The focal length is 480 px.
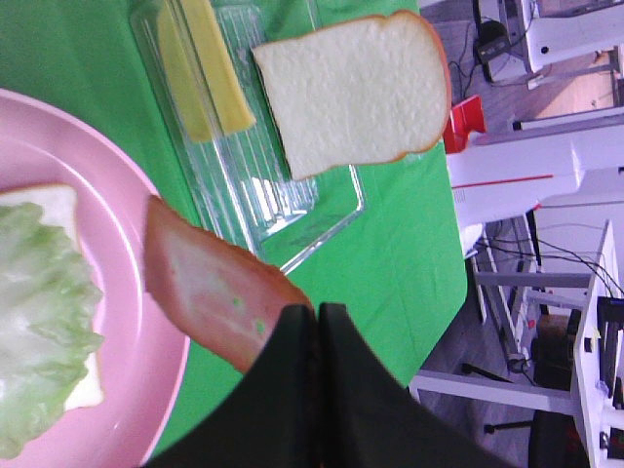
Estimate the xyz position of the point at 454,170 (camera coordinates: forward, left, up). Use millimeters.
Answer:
(1811, -542, 160)

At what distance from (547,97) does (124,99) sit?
4504 millimetres

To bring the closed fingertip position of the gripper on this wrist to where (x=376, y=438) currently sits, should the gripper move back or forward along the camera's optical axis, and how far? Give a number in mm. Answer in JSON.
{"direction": "back", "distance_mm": 55}

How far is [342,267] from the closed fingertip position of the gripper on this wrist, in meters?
0.326

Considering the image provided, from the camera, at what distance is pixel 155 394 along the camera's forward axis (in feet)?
0.842

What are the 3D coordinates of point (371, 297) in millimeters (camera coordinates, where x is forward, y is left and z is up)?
(482, -62, -85)

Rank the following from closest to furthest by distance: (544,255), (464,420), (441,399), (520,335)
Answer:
(441,399) → (464,420) → (520,335) → (544,255)

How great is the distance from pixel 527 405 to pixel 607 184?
1.931 metres

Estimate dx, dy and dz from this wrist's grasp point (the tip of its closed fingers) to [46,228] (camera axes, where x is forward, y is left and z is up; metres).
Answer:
(0.092, 0.116, 0.025)

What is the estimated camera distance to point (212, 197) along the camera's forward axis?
0.314m

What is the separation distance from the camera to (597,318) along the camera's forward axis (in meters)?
1.706

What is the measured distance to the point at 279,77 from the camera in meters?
0.360

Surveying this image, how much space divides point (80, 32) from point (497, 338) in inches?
120.28

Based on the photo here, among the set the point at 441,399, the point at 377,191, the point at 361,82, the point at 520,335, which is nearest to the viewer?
the point at 361,82

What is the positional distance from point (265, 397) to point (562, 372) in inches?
119.91

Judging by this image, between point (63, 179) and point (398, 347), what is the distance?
1.280ft

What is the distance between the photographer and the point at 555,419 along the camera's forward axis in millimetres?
2089

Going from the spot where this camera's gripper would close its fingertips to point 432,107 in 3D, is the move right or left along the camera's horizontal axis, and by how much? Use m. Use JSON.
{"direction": "right", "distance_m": 0.081}

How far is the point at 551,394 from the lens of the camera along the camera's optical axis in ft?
5.573

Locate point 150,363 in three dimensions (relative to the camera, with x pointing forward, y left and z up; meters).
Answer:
(0.263, 0.087, -0.082)

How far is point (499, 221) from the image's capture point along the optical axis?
282.1 cm

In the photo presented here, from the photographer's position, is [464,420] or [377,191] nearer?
[377,191]

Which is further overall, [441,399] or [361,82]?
[441,399]

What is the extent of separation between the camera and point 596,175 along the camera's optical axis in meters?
3.100

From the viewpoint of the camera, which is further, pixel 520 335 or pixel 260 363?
pixel 520 335

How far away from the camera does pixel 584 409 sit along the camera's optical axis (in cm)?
150.7

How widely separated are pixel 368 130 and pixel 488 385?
1.782 meters
